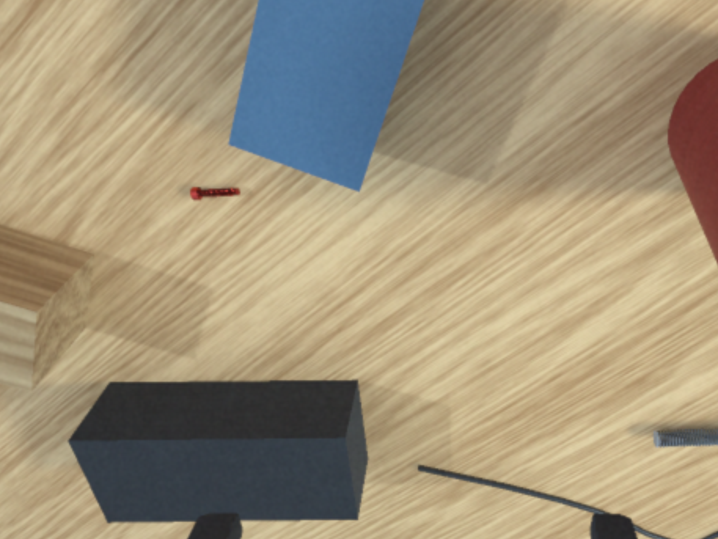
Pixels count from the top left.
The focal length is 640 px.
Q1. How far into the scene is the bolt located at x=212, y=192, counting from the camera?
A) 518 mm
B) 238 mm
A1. B

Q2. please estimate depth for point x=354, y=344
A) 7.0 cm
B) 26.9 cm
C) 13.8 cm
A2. B

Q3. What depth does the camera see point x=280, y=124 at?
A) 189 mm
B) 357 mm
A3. A

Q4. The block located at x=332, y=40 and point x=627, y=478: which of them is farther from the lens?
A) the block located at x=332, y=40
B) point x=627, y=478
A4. B

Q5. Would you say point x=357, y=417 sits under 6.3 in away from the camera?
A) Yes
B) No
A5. B

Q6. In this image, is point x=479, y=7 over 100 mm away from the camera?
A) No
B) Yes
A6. B

